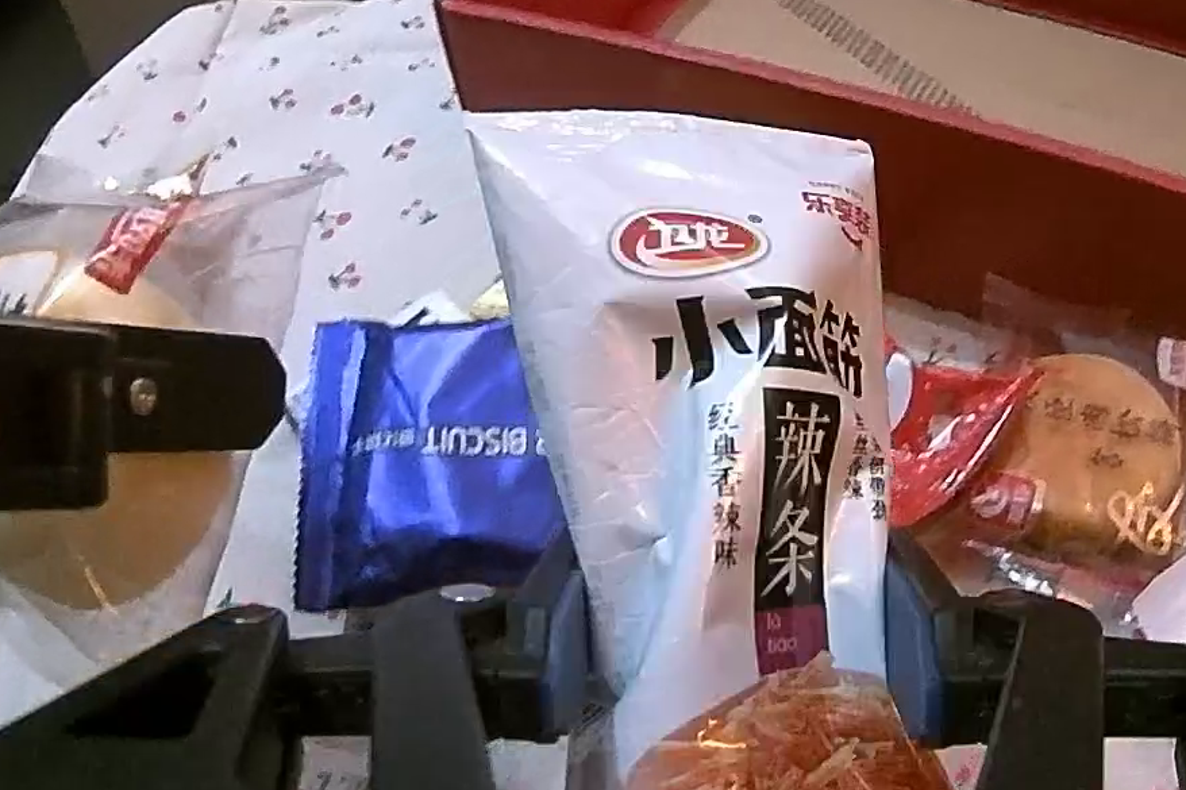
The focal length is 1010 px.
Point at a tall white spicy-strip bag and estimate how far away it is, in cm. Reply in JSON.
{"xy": [689, 269], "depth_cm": 12.9}
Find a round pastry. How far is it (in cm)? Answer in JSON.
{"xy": [1094, 446], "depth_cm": 23.5}
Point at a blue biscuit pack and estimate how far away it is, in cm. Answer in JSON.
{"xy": [426, 476], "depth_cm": 23.2}
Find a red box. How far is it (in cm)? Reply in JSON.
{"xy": [554, 24], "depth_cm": 28.5}
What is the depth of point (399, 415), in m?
0.241
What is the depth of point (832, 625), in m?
0.122
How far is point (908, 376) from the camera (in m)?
0.244
